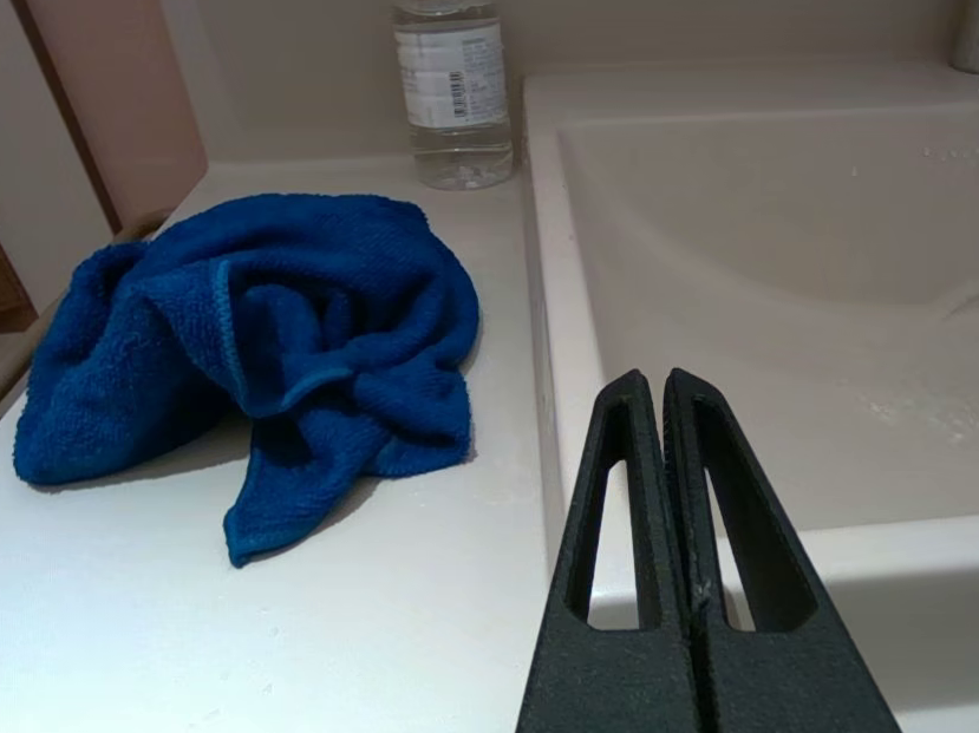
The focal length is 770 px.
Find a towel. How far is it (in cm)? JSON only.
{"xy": [281, 326], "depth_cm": 26.4}
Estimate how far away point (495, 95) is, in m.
0.463
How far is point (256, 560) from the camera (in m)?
0.233
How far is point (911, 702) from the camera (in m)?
0.216
